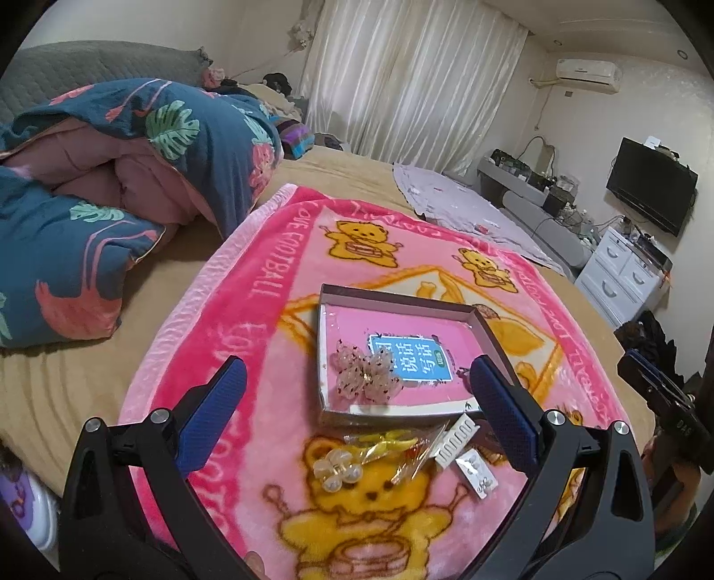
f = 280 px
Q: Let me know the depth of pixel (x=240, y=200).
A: About 49.3 centimeters.
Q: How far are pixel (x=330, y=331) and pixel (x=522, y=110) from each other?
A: About 345.8 centimeters.
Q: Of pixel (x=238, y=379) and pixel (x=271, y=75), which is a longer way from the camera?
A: Pixel (x=271, y=75).
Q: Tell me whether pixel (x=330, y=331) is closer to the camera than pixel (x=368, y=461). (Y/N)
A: N.
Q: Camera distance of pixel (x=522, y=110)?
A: About 229.9 centimeters.
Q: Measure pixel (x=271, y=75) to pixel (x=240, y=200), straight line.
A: About 240.9 centimeters.
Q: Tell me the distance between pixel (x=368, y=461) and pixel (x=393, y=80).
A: About 292.1 centimeters.
